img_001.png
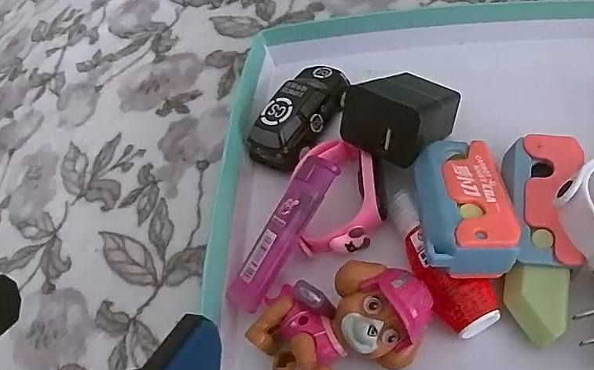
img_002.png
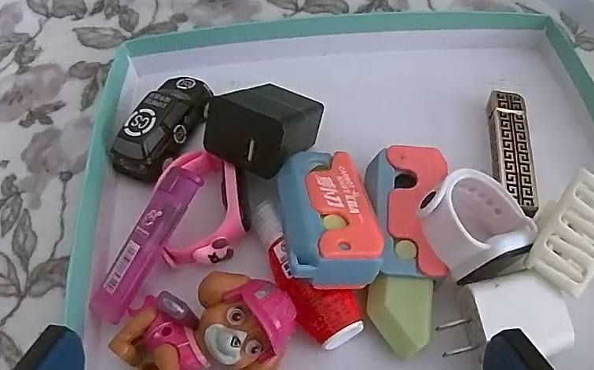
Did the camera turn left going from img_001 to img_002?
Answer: no
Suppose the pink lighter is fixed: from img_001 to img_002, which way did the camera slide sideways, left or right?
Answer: right
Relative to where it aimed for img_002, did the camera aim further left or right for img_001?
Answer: left
